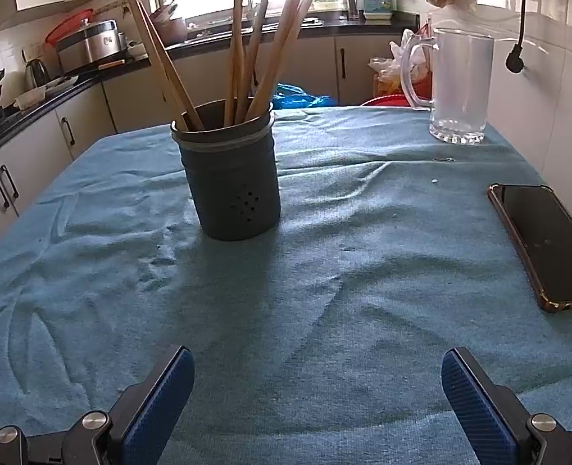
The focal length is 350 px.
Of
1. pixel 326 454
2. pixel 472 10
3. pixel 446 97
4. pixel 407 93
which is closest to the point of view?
pixel 326 454

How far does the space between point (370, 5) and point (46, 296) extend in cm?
180.3

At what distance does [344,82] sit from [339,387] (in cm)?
136.7

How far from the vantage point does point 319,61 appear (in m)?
1.282

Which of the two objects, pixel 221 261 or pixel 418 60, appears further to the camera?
pixel 418 60

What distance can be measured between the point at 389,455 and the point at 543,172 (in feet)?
1.864

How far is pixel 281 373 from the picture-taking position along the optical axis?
0.189 metres

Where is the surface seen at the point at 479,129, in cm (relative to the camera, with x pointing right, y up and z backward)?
(25.2, 14.2, -39.2)

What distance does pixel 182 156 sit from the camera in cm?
25.6

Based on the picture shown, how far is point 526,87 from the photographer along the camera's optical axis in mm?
492

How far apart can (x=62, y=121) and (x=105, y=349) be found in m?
1.335

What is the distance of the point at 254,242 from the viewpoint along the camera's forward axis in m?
0.286

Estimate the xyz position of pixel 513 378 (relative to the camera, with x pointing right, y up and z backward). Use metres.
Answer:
(0.133, -0.085, -0.157)

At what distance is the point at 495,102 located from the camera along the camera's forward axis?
631 mm

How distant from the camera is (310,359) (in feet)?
0.636

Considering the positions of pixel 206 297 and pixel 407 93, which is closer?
pixel 206 297

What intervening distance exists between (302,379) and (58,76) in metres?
1.931

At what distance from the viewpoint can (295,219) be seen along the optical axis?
305 mm

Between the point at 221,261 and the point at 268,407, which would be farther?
the point at 221,261

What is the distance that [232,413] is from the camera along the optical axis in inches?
6.73

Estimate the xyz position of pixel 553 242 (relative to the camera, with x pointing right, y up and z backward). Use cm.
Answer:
(22.4, -0.5, -22.7)

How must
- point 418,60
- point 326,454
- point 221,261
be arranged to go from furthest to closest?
point 418,60, point 221,261, point 326,454

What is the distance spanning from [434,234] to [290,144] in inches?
9.33
